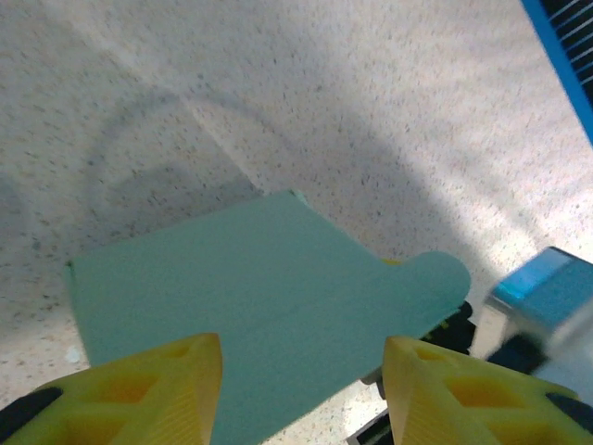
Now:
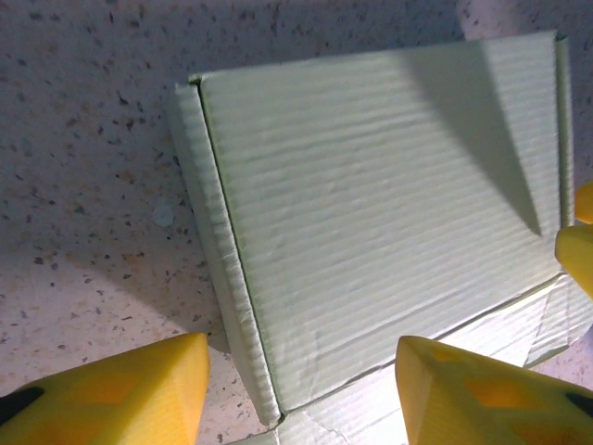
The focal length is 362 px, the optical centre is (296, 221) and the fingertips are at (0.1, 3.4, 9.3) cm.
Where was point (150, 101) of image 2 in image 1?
[61, 292]
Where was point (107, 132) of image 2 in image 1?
[36, 315]
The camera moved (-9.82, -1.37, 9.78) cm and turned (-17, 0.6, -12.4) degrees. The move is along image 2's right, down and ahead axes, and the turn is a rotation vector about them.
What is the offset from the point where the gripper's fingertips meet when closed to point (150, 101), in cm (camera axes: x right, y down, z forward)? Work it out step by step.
Same point in image 1: (61, 292)
Lens distortion: small
Corrected for the turn = (61, 292) rotated by (17, -0.6, 12.4) degrees = (56, 131)
Disparity in x = 56 − 150 = -94 px
Pixels from centre = 56 − 296 = -240 px
Depth = (focal length × move right − pixels from centre × move ahead) ÷ disparity = (362 × (-9.82) − (-240) × 9.78) ÷ (-94) = (-3554.84 − (-2347.2)) ÷ (-94) = -1207.64 ÷ (-94) = 12.8 cm
Right of the camera = (x − centre x) × depth ÷ focal length = (150 − 296) × 12.8 ÷ 362 = -5.2 cm
Down from the camera = (y − centre y) × depth ÷ focal length = (101 − 221) × 12.8 ÷ 362 = -4.2 cm
Offset = (right, down, depth) − fingertips = (-5.2, -4.2, 12.8) − (0.1, 3.4, 9.3) = (-5.3, -7.6, 3.5) cm
Between the fingers? no
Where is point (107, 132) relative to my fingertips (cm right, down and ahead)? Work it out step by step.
Same point in image 1: (36, 315)
Lens distortion: small
Corrected for the turn = (36, 315) rotated by (17, -0.6, 12.4) degrees = (30, 149)
Disparity in x = 30 − 107 = -77 px
Pixels from centre = 30 − 296 = -266 px
Depth = (focal length × move right − pixels from centre × move ahead) ÷ disparity = (362 × (-9.82) − (-266) × 9.78) ÷ (-77) = (-3554.84 − (-2601.48)) ÷ (-77) = -953.36 ÷ (-77) = 12.4 cm
Right of the camera = (x − centre x) × depth ÷ focal length = (107 − 296) × 12.4 ÷ 362 = -6.5 cm
Down from the camera = (y − centre y) × depth ÷ focal length = (132 − 221) × 12.4 ÷ 362 = -3.0 cm
Offset = (right, down, depth) − fingertips = (-6.5, -3.0, 12.4) − (0.1, 3.4, 9.3) = (-6.6, -6.4, 3.1) cm
Between the fingers? no
